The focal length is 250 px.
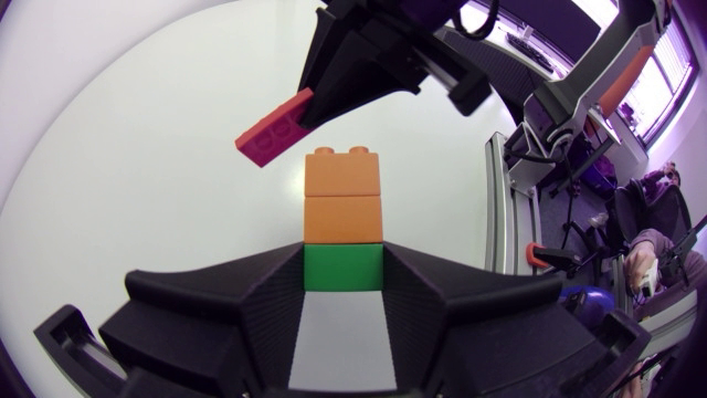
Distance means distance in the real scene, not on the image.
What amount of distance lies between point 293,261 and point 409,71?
0.11m

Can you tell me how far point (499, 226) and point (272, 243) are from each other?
271 millimetres

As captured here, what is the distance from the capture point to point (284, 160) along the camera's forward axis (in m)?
0.30

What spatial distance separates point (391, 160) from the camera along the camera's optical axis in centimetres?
33.1

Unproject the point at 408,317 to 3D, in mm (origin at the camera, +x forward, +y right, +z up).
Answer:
(62, 19, -39)

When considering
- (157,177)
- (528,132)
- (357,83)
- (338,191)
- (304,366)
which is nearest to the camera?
(338,191)

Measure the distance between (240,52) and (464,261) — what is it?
1.716 feet

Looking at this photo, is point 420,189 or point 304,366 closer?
point 304,366

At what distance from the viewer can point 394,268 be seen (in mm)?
81

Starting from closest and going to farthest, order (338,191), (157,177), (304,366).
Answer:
1. (338,191)
2. (304,366)
3. (157,177)

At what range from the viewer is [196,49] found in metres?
0.42

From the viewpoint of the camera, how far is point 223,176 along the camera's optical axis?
0.905ft

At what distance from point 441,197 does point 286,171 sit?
20.0 cm

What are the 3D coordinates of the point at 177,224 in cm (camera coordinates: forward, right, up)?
(23.2, -18.2, -5.0)

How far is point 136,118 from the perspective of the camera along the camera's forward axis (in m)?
0.30

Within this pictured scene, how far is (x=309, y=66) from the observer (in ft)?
0.53

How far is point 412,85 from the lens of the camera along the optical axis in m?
0.13

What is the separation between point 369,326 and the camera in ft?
0.70

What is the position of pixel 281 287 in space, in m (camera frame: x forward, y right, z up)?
(0.067, -0.018, -0.031)

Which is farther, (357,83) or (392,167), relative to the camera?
(392,167)

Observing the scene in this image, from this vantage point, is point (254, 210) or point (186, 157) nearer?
point (254, 210)

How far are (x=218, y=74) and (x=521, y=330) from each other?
0.48m

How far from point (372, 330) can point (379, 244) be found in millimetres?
165
